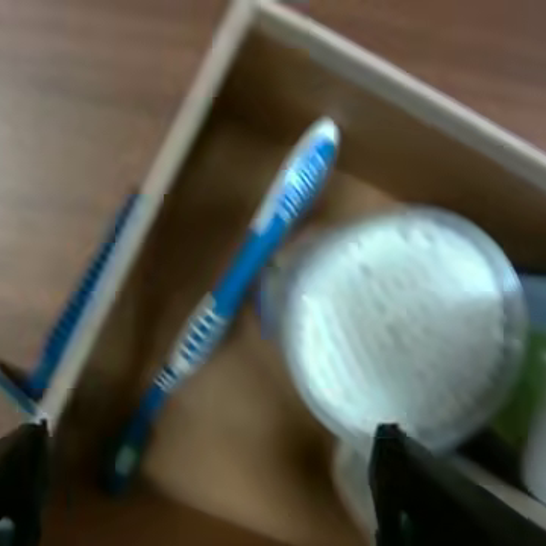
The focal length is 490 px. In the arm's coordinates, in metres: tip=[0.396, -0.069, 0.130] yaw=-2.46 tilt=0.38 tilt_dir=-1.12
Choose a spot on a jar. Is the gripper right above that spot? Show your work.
Jar: pixel (404, 328)
Where the gripper would land: (188, 334)
Offset right in the image ≈ 0.065 m
Offset up in the image ≈ 0.013 m
Image right, in the arm's axes = (cos(yaw), sin(yaw)) = (cos(-2.46), sin(-2.46)) = (-0.777, -0.630)
Image up, in the arm's axes = (-sin(yaw), cos(yaw)) = (0.630, -0.777)
Move = offset right · image right + offset up · image up = 0.065 · (-0.777, -0.630) + 0.013 · (0.630, -0.777) = (-0.042, -0.051) m
New position = tip + move = (0.396, -0.069) + (-0.042, -0.051) = (0.354, -0.120) m
Length of the move = √((-0.042)² + (-0.051)²) = 0.066 m
Lined up (within 0.02 m)? 0.066 ≥ 0.02, so no
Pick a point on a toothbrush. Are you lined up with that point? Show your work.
Toothbrush: pixel (228, 296)
Where the gripper would land: (188, 334)
Offset right in the image ≈ 0.016 m
Offset up in the image ≈ 0.017 m
Image right, in the arm's axes = (cos(yaw), sin(yaw)) = (cos(-2.46), sin(-2.46)) = (-0.777, -0.630)
Image up, in the arm's axes = (-sin(yaw), cos(yaw)) = (0.630, -0.777)
Move = offset right · image right + offset up · image up = 0.016 · (-0.777, -0.630) + 0.017 · (0.630, -0.777) = (-0.002, -0.023) m
New position = tip + move = (0.396, -0.069) + (-0.002, -0.023) = (0.394, -0.092) m
Length of the move = √((-0.002)² + (-0.023)²) = 0.023 m
Lined up (within 0.02 m)? 0.023 ≥ 0.02, so no
